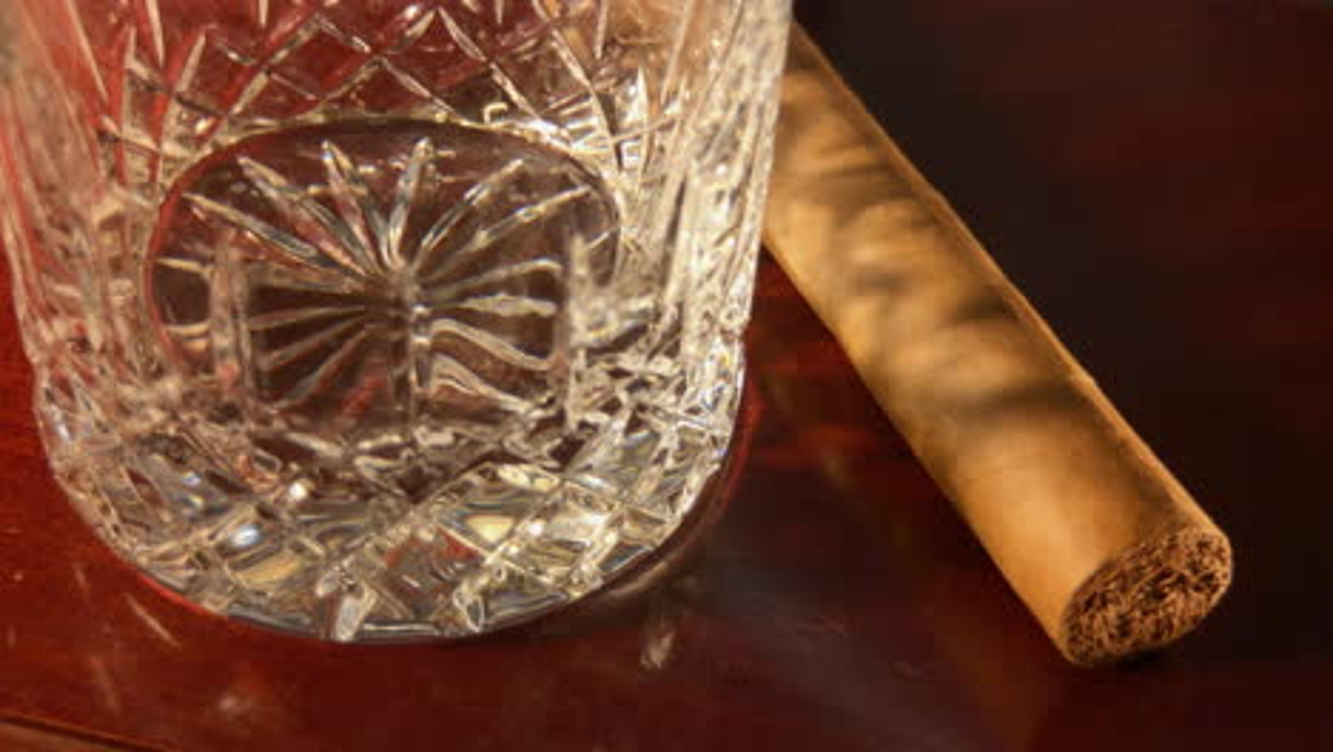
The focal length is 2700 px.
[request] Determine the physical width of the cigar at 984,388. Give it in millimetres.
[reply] It's about 18 millimetres across.
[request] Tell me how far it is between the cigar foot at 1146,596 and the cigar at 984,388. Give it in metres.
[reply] The distance is about 0.031 metres.
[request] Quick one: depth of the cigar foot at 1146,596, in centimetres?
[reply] Roughly 26.7 centimetres.
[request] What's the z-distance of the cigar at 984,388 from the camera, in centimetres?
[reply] I'd say 28.5 centimetres.
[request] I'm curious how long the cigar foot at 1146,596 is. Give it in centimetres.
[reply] It measures roughly 1.9 centimetres.
